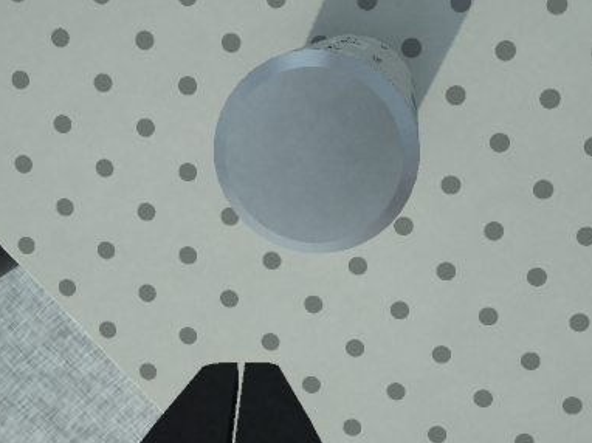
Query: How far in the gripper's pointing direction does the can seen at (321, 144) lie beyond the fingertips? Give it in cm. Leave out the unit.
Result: 9.5
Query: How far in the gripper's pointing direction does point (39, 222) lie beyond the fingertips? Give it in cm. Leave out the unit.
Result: 23.0
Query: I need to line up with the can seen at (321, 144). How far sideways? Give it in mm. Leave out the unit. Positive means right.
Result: 13
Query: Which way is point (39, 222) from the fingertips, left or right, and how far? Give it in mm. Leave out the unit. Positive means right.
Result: -110
